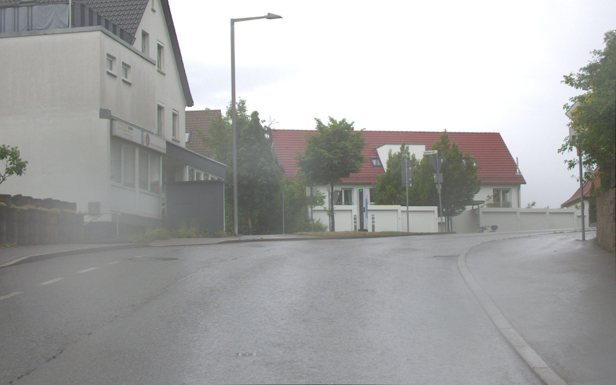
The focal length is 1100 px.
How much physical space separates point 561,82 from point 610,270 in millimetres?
9703

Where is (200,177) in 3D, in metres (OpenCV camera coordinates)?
(-3.88, -0.42, 40.46)

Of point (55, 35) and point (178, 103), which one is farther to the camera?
point (178, 103)

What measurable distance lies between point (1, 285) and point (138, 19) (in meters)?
30.6

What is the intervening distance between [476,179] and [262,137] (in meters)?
17.7

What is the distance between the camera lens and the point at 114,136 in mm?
35870

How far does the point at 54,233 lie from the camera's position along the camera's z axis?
82.1 feet

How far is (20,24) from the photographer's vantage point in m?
37.8

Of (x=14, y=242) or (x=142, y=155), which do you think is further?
(x=142, y=155)

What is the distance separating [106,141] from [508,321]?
2665 cm

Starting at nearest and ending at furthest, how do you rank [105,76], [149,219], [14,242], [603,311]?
1. [603,311]
2. [14,242]
3. [105,76]
4. [149,219]

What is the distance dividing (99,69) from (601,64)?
17189 millimetres

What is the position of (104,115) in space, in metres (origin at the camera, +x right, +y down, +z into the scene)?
(-6.59, -2.37, 35.98)

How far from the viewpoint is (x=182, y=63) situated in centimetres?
4883

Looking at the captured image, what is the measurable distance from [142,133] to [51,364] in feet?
97.3

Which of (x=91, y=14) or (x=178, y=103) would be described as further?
(x=178, y=103)

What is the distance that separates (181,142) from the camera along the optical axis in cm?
4233

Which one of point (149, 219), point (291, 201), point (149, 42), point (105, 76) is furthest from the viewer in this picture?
point (291, 201)

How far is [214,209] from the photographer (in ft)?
133

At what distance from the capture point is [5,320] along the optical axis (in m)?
10.9

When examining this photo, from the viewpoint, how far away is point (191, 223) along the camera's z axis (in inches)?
1449

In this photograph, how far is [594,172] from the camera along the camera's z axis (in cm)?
1957

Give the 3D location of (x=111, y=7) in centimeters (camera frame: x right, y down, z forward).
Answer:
(-792, -732, 4468)
